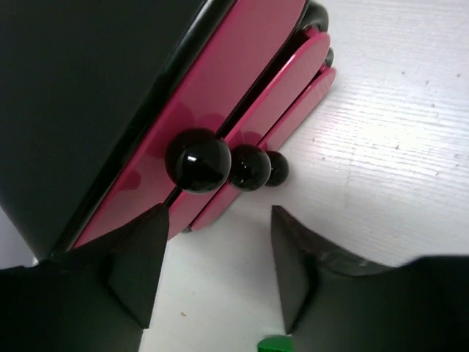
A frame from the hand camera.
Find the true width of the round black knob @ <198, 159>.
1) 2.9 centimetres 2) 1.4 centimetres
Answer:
1
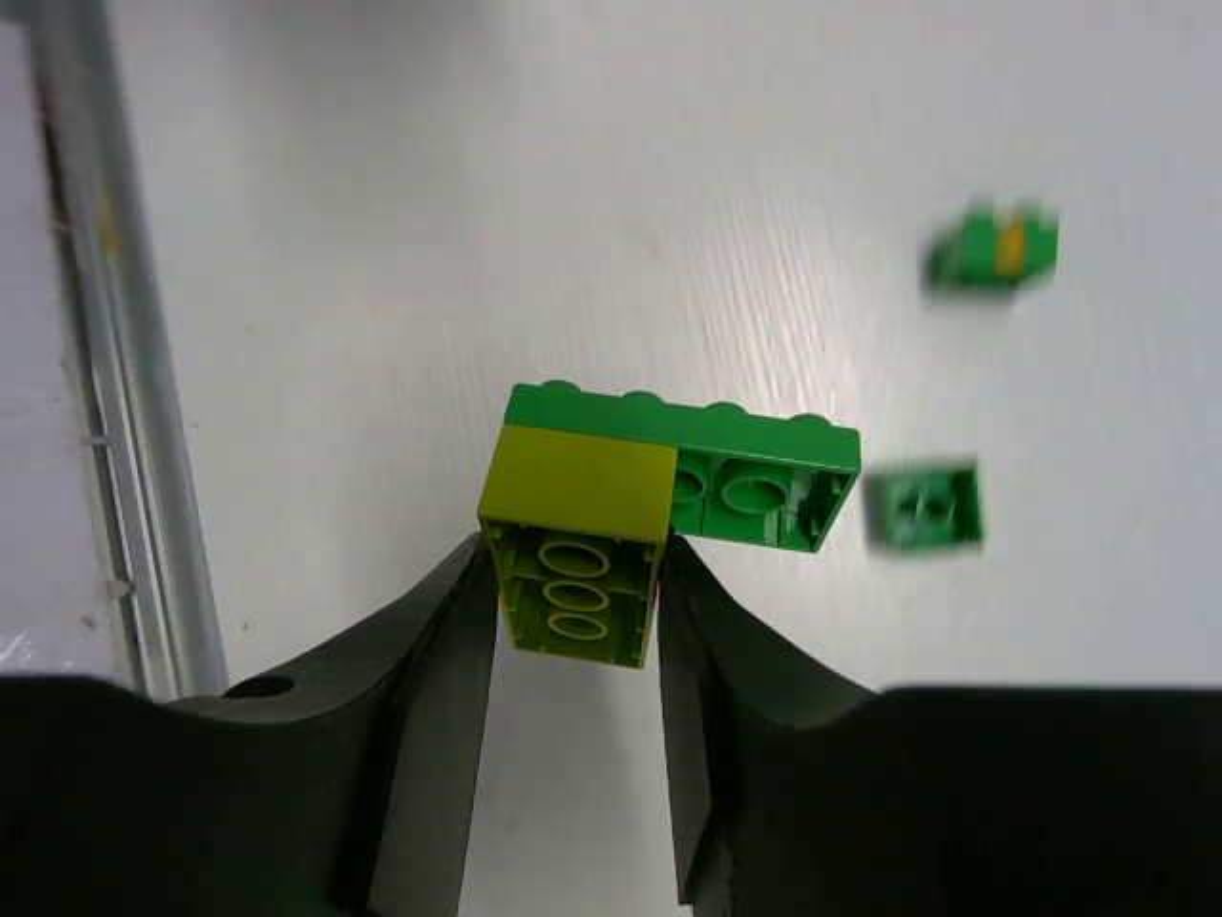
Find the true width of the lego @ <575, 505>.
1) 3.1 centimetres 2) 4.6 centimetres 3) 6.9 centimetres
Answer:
1
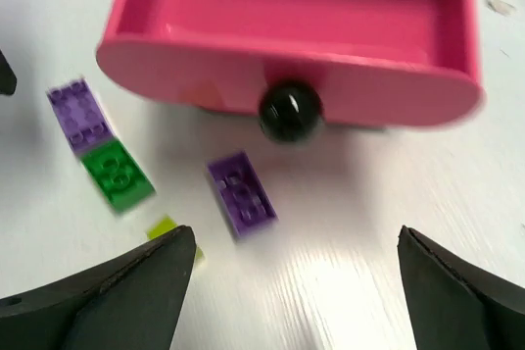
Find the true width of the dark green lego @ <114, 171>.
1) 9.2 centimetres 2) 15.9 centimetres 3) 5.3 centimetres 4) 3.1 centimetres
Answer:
4
